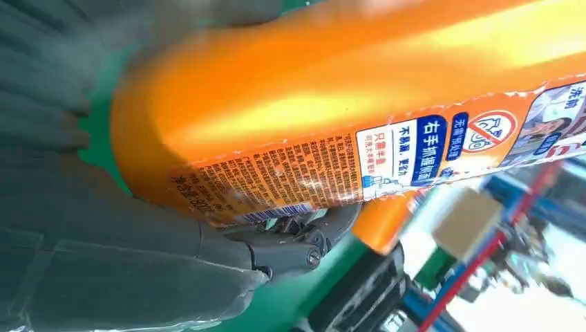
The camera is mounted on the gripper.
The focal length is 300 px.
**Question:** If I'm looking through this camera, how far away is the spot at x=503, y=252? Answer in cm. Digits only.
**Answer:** 340.7

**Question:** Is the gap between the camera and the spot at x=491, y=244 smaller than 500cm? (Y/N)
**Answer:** Y

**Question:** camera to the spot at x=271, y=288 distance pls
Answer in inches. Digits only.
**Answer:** 18.6

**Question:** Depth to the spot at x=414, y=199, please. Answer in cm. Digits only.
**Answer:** 46.5

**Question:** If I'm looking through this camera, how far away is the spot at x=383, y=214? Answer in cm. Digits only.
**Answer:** 45.8

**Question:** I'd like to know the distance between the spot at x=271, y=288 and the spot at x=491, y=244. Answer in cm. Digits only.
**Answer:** 222.5

